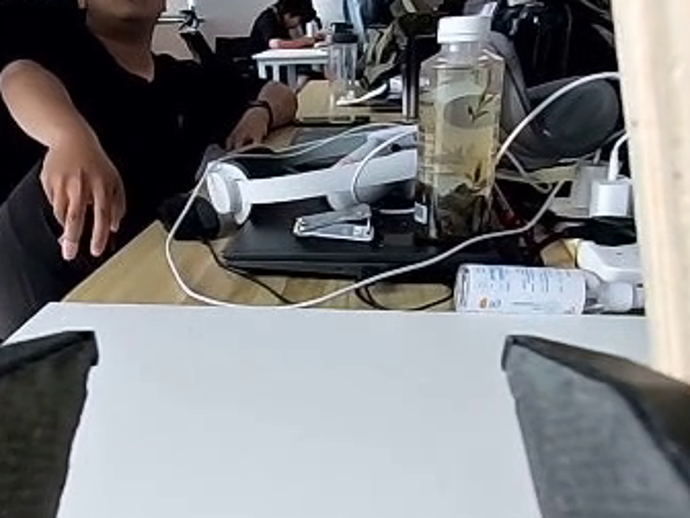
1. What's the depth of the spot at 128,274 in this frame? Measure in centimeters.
It's roughly 62.5 cm from the lens.
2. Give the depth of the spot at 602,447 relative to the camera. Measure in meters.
The camera is 0.070 m from the spot at 602,447.
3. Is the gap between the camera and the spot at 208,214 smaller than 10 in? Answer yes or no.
no
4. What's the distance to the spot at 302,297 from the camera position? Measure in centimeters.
56.0 cm.
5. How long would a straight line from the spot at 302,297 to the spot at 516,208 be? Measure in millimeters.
I'd say 261 mm.
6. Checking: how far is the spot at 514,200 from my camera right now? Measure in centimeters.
Estimated at 69.5 cm.
